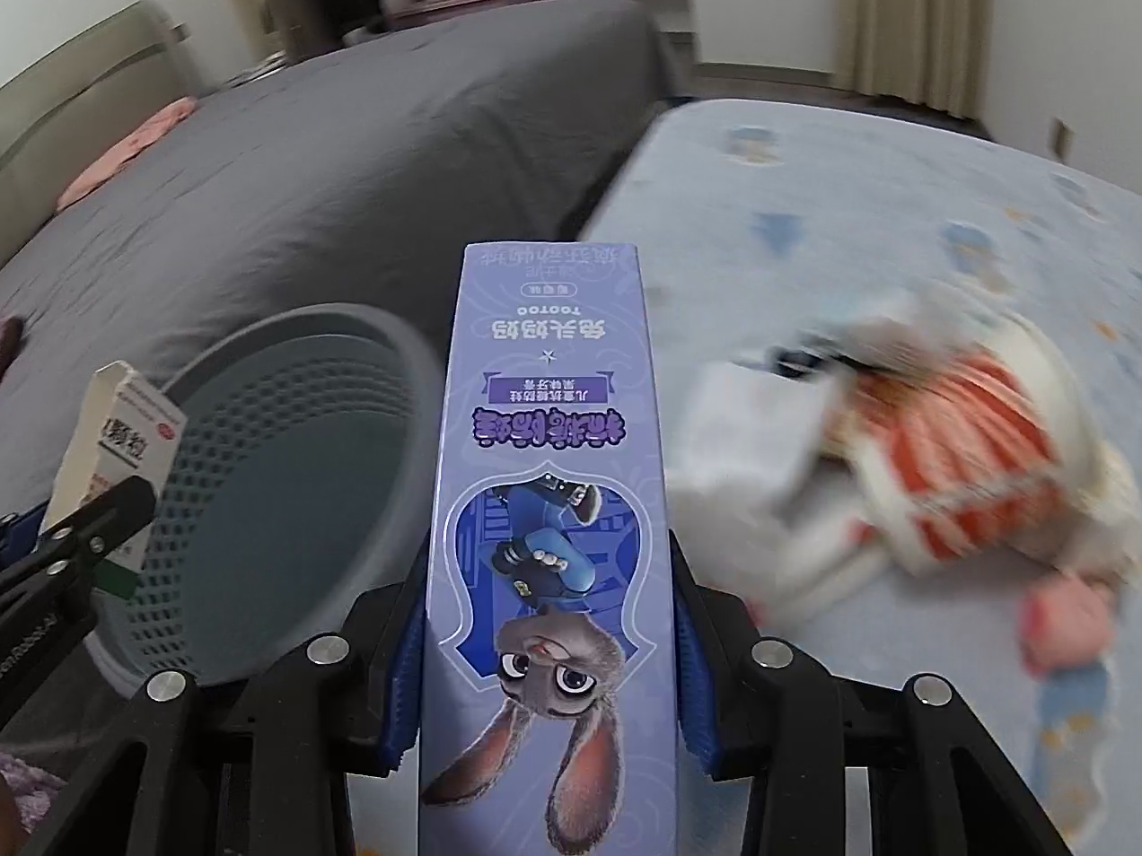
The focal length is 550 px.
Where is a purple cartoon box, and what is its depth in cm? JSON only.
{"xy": [548, 677], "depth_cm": 8.5}
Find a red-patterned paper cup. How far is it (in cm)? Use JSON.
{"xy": [961, 462], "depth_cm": 13.6}
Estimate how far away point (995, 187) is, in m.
0.323
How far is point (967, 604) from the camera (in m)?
0.160
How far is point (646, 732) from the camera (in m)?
0.080
